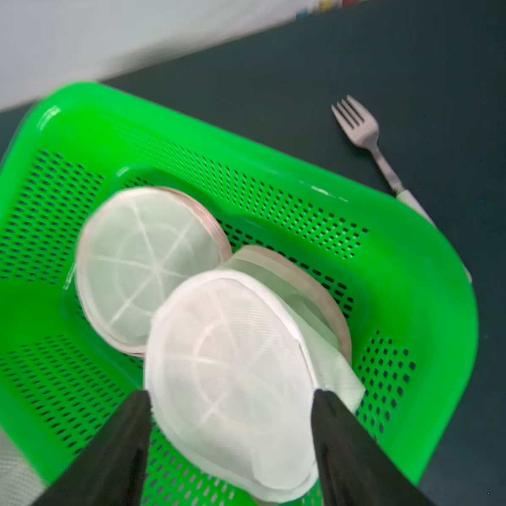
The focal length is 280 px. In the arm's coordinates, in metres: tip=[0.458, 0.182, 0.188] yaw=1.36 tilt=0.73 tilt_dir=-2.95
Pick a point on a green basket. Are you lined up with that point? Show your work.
Green basket: pixel (425, 271)
Going straight down, the gripper lands at: (281, 357)
Gap right in the image ≈ 0.086 m
Gap up in the image ≈ 0.050 m
Image right, in the arm's axes = (cos(yaw), sin(yaw)) = (cos(1.36), sin(1.36)) = (0.209, 0.978)
Image up, in the arm's axes = (-sin(yaw), cos(yaw)) = (-0.978, 0.209)
Move = gap right × image right + gap up × image up = 0.086 × (0.209, 0.978) + 0.050 × (-0.978, 0.209) = (-0.031, 0.095) m
Target = tip + move = (0.458, 0.182) + (-0.031, 0.095) = (0.427, 0.277) m
Length of the move = √((-0.031)² + 0.095²) = 0.100 m
Lined up (within 0.02 m)? 0.100 ≥ 0.02, so no
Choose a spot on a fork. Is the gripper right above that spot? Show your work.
Fork: pixel (367, 140)
Going straight down, the gripper lands at: (281, 357)
Gap right in the image ≈ 0.073 m
Gap up in the image ≈ 0.168 m
Image right, in the arm's axes = (cos(yaw), sin(yaw)) = (cos(1.36), sin(1.36)) = (0.209, 0.978)
Image up, in the arm's axes = (-sin(yaw), cos(yaw)) = (-0.978, 0.209)
Move = gap right × image right + gap up × image up = 0.073 × (0.209, 0.978) + 0.168 × (-0.978, 0.209) = (-0.149, 0.107) m
Target = tip + move = (0.458, 0.182) + (-0.149, 0.107) = (0.309, 0.289) m
Length of the move = √((-0.149)² + 0.107²) = 0.183 m
Lined up (within 0.02 m)? 0.183 ≥ 0.02, so no
